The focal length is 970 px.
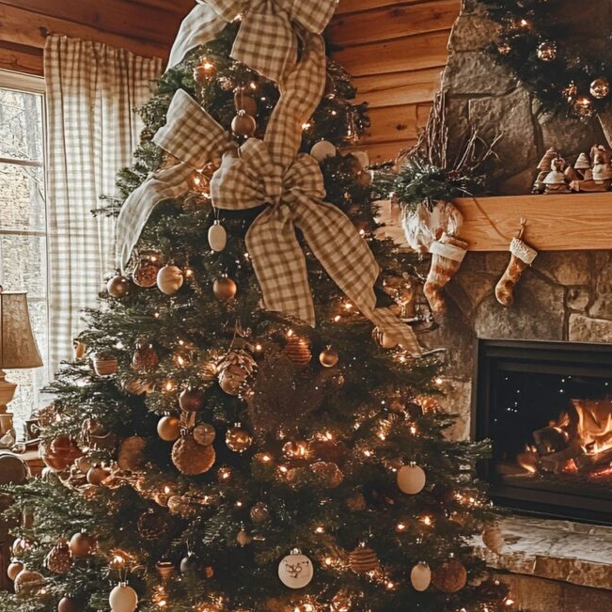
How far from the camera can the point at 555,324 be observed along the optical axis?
3.64 meters

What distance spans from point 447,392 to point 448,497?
164cm

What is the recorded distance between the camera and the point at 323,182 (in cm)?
218

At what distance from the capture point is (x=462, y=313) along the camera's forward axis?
12.6 ft

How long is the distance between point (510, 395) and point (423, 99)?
1641 mm

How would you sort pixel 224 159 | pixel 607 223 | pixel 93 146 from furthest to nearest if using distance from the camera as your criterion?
pixel 93 146 → pixel 607 223 → pixel 224 159

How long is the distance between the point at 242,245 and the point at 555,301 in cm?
185

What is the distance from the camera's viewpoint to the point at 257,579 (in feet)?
6.76

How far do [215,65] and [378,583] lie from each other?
1221 mm

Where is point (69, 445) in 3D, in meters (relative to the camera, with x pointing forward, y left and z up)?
(2.17, 0.54, -0.32)

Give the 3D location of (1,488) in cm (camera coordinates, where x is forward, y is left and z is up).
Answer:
(229, 74, -44)

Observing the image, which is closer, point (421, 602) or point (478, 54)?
point (421, 602)

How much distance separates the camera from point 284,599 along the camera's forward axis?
204cm

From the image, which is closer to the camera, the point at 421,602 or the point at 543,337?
the point at 421,602

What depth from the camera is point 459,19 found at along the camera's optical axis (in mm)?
3831

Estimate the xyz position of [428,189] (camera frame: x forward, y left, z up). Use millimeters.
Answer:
(3673, -453, 432)

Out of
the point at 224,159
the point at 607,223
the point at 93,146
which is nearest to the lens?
the point at 224,159

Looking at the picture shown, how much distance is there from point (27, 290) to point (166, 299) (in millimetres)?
2642

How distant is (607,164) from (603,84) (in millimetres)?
273

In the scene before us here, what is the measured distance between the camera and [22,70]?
441 centimetres

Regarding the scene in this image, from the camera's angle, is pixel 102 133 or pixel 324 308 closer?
pixel 324 308

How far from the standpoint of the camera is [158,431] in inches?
80.5

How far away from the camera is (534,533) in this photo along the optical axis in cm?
353
